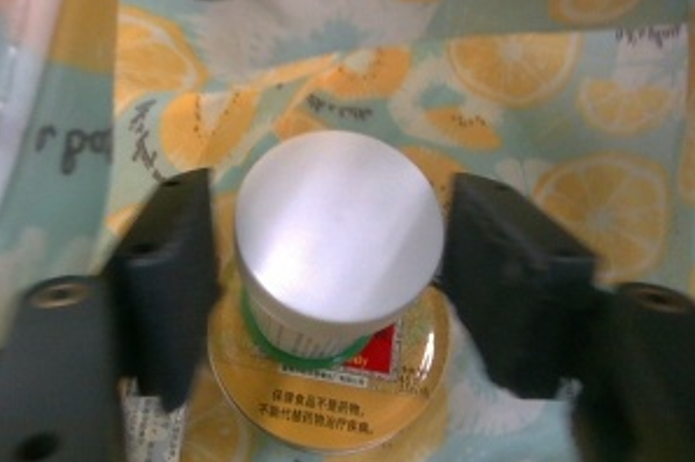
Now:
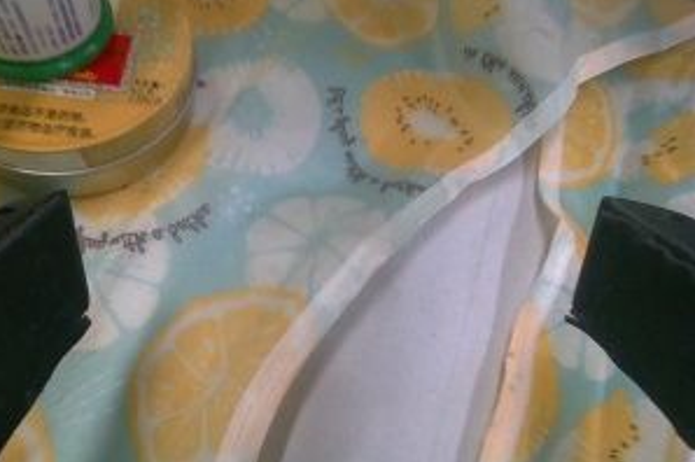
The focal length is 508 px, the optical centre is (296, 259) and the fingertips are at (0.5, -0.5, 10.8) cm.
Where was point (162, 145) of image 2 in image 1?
[415, 419]
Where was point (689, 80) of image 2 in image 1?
out of view
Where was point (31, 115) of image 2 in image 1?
[315, 406]
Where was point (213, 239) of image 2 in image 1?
out of view
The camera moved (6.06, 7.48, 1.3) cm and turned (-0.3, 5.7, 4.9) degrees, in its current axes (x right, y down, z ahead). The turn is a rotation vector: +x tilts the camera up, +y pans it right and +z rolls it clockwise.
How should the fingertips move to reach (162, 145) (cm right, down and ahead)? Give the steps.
Same point in image 1: (415, 419)
Lens distortion: small
Without the rotation = (415, 419) rotated by (0.3, -5.7, -4.9) degrees = (375, 405)
Disparity in y = 405 − 145 = 260 px
Pixels from centre = 405 − 259 = 146 px
Depth = (focal length × move down − pixels from centre × move ahead) ÷ disparity = (508 × 7.48 − 146 × 1.3) ÷ 260 = (3799.84 − 189.8) ÷ 260 = 3610.04 ÷ 260 = 13.9 cm
Right of the camera = (x − centre x) × depth ÷ focal length = (162 − 296) × 13.9 ÷ 508 = -3.7 cm
Down from the camera = (y − centre y) × depth ÷ focal length = (145 − 259) × 13.9 ÷ 508 = -3.1 cm
Offset = (right, down, depth) − fingertips = (-3.7, -3.1, 13.9) − (0.5, -0.5, 10.8) = (-4.2, -2.6, 3.1) cm
Between the fingers? no
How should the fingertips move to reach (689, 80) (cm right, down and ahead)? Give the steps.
Same point in image 1: out of view, so can't triangulate
Depth by eye ≈ 17.6 cm
Right of the camera ≈ 13.8 cm
Down from the camera ≈ -6.3 cm
Offset = (right, down, depth) − fingertips = (13.8, -6.3, 17.6) − (0.5, -0.5, 10.8) = (13.3, -5.8, 6.8) cm
Between the fingers? no
